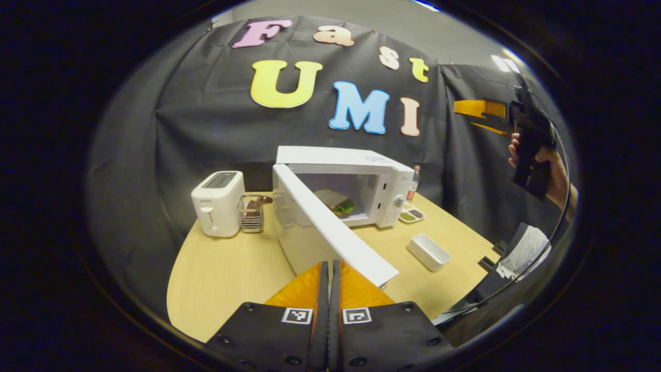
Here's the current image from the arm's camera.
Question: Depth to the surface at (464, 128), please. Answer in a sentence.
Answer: The estimated depth of the surface at (464, 128) from the camera is 84.2 centimeters.

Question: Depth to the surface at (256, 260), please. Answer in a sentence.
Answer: By my estimate, the surface at (256, 260) is 39.2 centimeters from the camera.

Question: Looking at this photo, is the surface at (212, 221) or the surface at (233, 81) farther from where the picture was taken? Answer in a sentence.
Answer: Of the pair the surface at (212, 221) and the surface at (233, 81), the one farther out is the surface at (233, 81).

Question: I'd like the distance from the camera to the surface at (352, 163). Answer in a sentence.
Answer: From the viewpoint of this photo, the surface at (352, 163) is 47.8 centimeters away.

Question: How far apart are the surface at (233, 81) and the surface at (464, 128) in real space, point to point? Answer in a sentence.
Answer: A string stretched from the surface at (233, 81) to the surface at (464, 128) would measure 149.1 centimeters.

